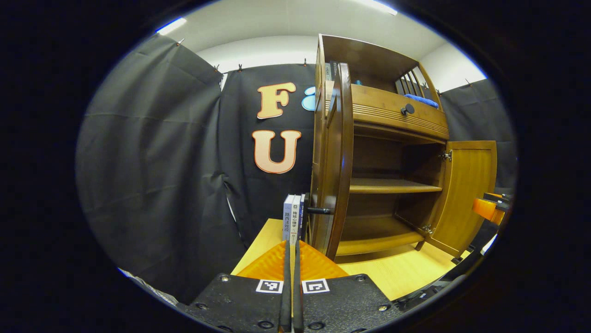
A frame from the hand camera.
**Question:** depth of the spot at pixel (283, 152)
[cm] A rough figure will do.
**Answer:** approx. 96cm

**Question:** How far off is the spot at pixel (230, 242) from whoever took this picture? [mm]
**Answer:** approx. 944mm

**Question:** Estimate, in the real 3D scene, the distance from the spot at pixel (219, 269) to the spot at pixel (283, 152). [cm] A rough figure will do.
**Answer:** approx. 115cm

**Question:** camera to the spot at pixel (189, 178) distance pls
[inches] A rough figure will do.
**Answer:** approx. 28in

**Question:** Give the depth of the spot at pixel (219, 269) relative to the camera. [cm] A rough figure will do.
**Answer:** approx. 79cm

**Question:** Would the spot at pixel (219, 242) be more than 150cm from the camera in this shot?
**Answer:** no

